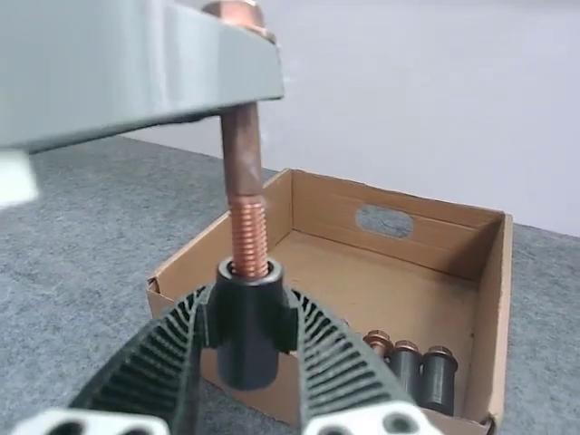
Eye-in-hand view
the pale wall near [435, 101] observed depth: 16.5 in
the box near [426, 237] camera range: 14.0 in
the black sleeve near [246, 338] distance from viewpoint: 4.5 in
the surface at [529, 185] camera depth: 16.3 in
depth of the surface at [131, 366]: 3.4 in
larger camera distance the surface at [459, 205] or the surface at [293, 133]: the surface at [293, 133]
